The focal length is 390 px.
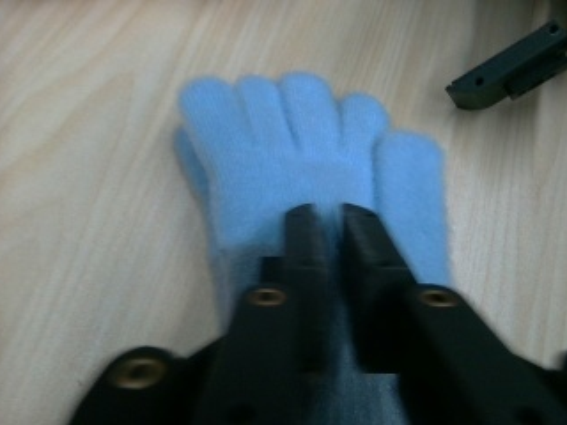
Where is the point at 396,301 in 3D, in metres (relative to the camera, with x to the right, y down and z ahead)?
(0.022, 0.018, 0.075)

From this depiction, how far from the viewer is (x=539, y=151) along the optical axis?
0.16 m

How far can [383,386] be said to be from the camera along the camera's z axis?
0.09 metres

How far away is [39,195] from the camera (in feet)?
0.44

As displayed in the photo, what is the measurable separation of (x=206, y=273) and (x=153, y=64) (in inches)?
3.51

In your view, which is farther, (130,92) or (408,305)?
(130,92)

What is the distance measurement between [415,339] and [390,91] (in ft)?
0.41

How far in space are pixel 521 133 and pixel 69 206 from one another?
7.13 inches

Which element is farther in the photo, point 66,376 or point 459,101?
point 459,101

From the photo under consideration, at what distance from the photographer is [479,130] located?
6.31 inches

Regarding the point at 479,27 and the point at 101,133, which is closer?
the point at 101,133

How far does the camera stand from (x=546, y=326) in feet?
0.44

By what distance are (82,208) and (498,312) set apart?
0.15 m

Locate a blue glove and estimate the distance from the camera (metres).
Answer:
[309, 169], 0.119 metres

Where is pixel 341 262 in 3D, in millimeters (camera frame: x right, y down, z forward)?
(15, 13, 97)

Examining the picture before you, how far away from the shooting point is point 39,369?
115mm

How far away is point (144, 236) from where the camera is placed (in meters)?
0.13

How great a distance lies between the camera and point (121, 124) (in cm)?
14.6
